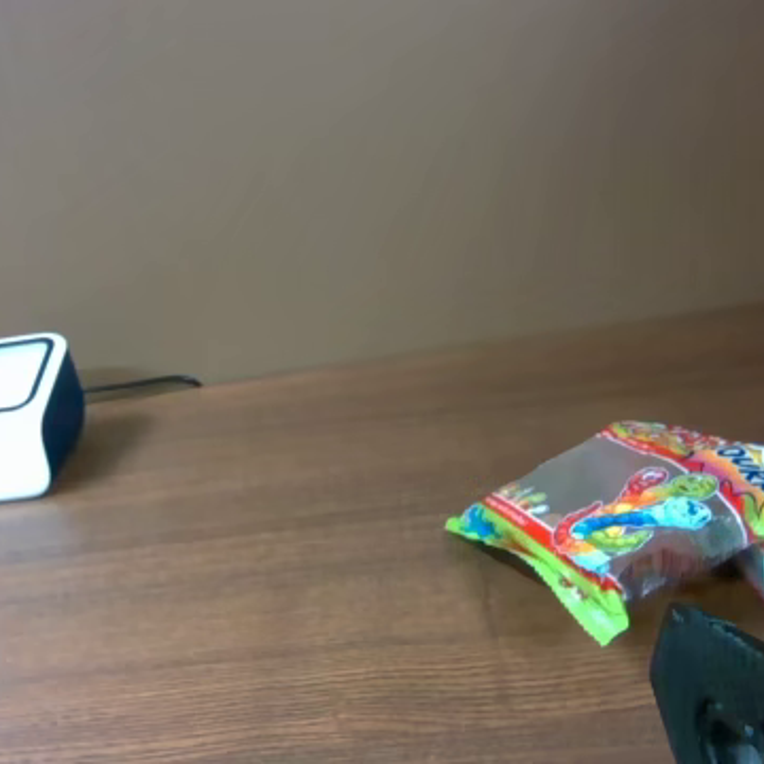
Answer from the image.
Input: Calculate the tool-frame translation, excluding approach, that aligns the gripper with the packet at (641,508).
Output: right: 14.2 centimeters and down: 10.9 centimeters
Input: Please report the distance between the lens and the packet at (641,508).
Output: 30.8 centimeters
